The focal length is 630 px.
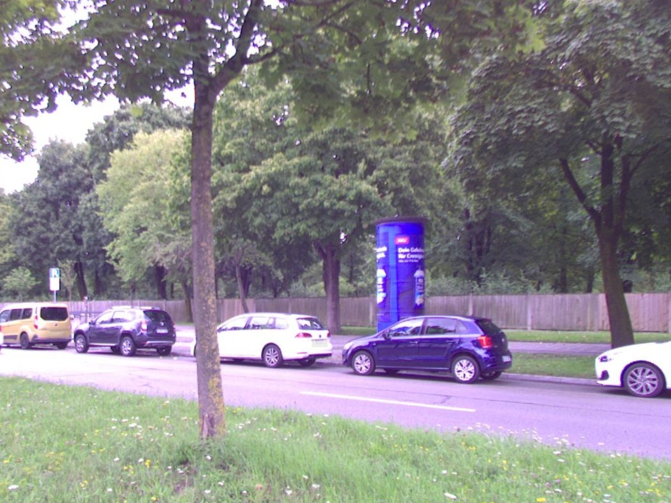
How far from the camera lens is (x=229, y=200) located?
75.1 feet

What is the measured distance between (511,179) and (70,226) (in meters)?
54.2

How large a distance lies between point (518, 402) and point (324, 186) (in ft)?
42.4

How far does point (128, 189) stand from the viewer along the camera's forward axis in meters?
42.2

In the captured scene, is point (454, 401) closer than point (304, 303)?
Yes

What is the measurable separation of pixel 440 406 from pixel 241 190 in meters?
14.8

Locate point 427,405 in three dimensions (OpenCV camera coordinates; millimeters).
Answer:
(1428, 2344, 10052)

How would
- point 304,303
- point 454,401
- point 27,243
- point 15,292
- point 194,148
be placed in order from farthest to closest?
point 27,243 → point 15,292 → point 304,303 → point 454,401 → point 194,148

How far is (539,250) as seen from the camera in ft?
156

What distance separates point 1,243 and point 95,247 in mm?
17799

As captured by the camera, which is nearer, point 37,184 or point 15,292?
point 15,292

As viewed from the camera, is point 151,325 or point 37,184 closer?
point 151,325

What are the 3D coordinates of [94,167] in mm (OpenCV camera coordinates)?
(-21280, -7254, 54483)

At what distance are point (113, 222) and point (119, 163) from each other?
554 cm

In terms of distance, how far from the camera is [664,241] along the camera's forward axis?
75.2ft

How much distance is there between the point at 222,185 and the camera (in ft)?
78.7

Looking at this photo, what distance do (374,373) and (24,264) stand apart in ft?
200

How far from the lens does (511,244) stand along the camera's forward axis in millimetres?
44848

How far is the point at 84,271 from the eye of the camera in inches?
2793

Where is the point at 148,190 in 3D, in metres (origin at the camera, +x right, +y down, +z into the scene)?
(-12.81, -4.10, 42.67)

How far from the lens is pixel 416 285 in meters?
18.4

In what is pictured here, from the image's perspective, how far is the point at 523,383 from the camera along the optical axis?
1430 centimetres

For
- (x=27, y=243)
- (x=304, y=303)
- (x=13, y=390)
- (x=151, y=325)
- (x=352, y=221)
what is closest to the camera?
(x=13, y=390)
